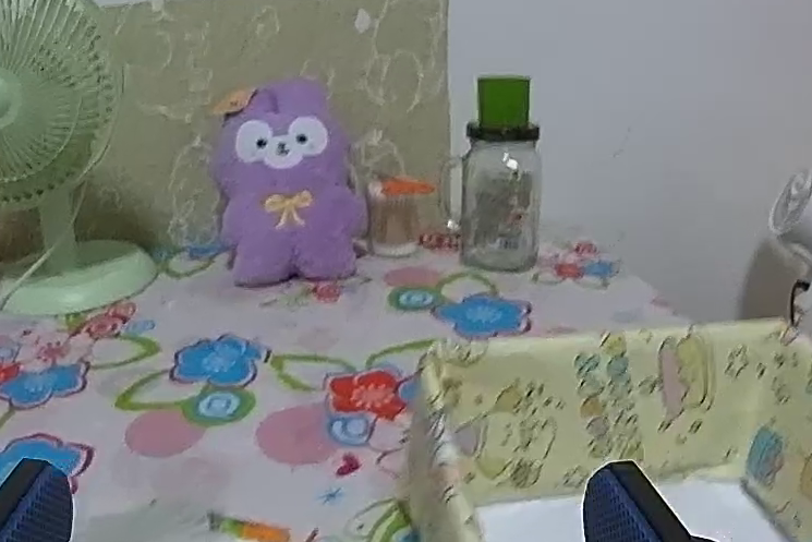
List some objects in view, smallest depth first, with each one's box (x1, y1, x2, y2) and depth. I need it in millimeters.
- glass jar: [460, 122, 542, 272], 614 mm
- purple plush toy: [211, 77, 365, 286], 634 mm
- small glass cup: [366, 176, 439, 257], 675 mm

